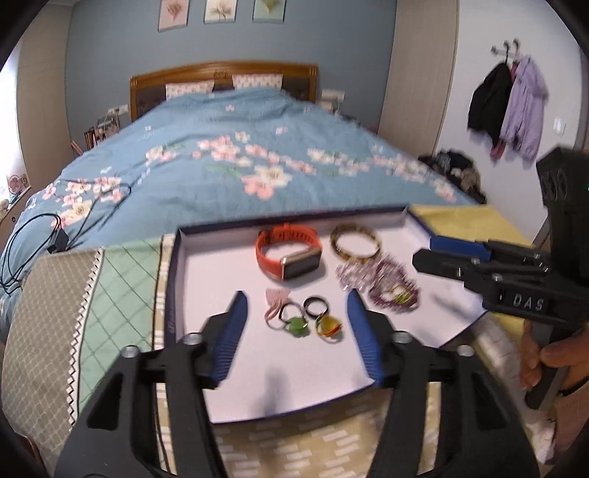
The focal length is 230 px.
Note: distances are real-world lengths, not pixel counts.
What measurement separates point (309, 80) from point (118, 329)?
2280mm

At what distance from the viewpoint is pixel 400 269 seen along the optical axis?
0.221 metres

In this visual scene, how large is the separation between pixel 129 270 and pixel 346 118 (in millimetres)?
2471

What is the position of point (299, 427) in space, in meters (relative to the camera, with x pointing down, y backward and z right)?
(0.125, -0.110, 0.001)

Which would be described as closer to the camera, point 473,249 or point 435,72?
point 473,249

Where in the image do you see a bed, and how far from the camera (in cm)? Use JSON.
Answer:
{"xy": [235, 154], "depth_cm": 57.7}

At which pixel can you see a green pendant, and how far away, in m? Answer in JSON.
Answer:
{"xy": [295, 325], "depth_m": 0.169}

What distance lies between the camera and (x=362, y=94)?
2.057m

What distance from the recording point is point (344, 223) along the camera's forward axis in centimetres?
26.8

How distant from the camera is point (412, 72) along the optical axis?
1.583 metres

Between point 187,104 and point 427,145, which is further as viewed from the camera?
point 427,145

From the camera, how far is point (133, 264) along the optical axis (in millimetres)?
196

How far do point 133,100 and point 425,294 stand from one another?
7.982 ft

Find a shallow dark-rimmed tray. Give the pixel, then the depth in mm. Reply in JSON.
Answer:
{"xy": [172, 279], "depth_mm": 169}

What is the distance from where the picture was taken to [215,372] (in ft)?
0.202

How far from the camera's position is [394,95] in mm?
1946

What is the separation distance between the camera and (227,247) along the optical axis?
0.759ft

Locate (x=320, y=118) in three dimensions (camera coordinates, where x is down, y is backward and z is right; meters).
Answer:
(-0.755, -1.303, 0.146)

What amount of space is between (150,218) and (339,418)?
1.345 feet

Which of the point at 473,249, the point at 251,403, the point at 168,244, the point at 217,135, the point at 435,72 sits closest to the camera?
the point at 251,403
